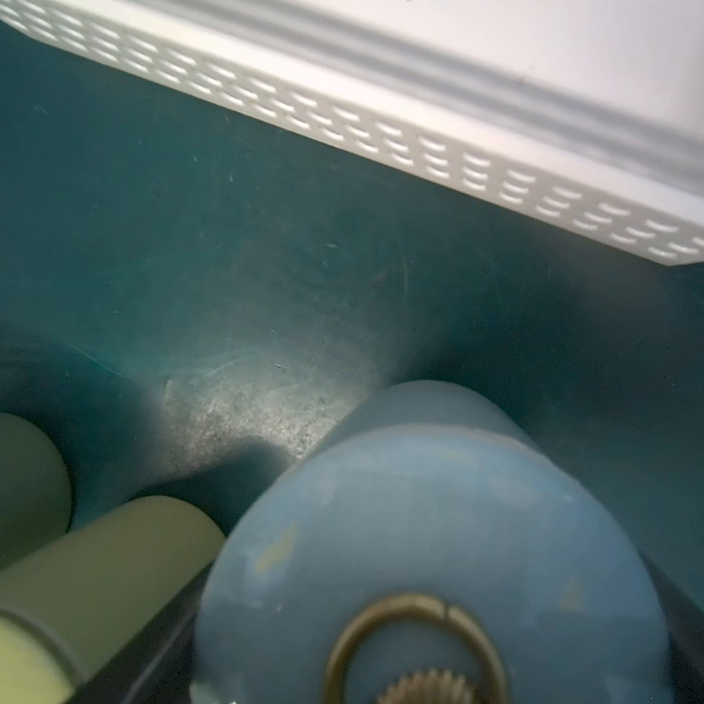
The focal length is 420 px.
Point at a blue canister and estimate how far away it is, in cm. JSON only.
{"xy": [427, 597], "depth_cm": 6.5}
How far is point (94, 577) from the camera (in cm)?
14.2
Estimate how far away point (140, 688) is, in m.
0.064
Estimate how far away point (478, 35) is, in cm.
18.1
